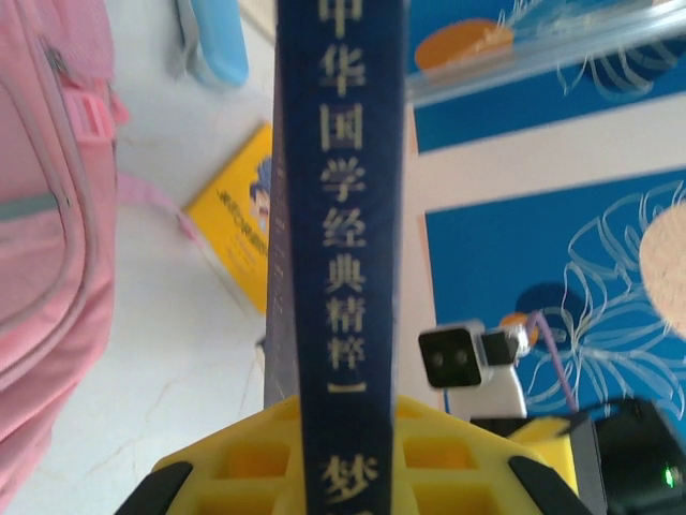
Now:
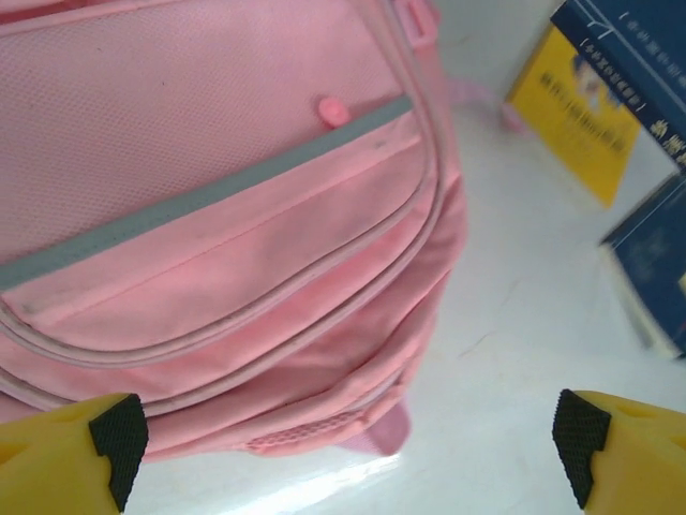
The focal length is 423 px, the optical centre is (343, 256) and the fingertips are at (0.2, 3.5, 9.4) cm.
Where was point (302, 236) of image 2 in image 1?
out of view
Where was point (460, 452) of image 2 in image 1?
out of view
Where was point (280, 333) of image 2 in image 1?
out of view
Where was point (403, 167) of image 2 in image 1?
[28, 270]
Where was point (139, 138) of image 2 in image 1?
out of view
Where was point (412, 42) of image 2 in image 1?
[80, 136]
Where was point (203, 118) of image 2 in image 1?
out of view
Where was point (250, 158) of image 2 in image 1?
out of view
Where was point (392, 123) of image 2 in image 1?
[28, 220]
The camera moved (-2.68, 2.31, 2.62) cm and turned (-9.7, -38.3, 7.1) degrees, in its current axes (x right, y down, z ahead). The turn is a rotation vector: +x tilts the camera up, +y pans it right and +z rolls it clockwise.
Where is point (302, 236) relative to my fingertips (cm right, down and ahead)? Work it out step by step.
Match in image 1: out of view, so can't triangulate
Depth by eye ~ 20.3 cm
Right of the camera = (x - centre x) * depth / focal length = (302 - 343) * 20.3 / 423 = -2.0 cm
Down from the camera = (y - centre y) * depth / focal length = (236 - 256) * 20.3 / 423 = -1.0 cm
Offset = (right, down, depth) - fingertips = (-2.0, -1.0, 20.3) - (0.2, 3.5, 9.4) = (-2.2, -4.5, 10.9) cm
Would the fingertips close on that exact spot? no
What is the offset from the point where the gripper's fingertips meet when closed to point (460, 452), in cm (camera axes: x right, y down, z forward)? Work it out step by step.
Match in image 1: out of view, so can't triangulate
Depth by eye ~ 31.4 cm
Right of the camera = (x - centre x) * depth / focal length = (460 - 343) * 31.4 / 423 = 8.7 cm
Down from the camera = (y - centre y) * depth / focal length = (452 - 256) * 31.4 / 423 = 14.5 cm
Offset = (right, down, depth) - fingertips = (8.7, 14.5, 31.4) - (0.2, 3.5, 9.4) = (8.5, 11.0, 22.0) cm
Would the fingertips close on that exact spot? no
